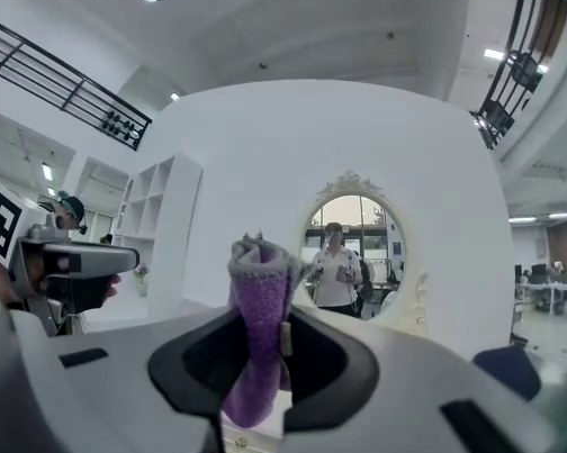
depth of the cloth at [260, 327]: 0.084 metres.
straight-line distance the cloth at [260, 327] to pixel [140, 222]: 1.736 metres.
pixel [215, 91] observed depth: 1.628 metres.
distant one of pixel [381, 274], pixel [158, 144]: Pixel [158, 144].
pixel [326, 117] depth from viewpoint: 0.901 metres.
measured depth of pixel [233, 111]: 1.303 metres.
pixel [254, 208] depth from viewpoint: 0.940 metres.
pixel [140, 222] depth: 1.240 metres.
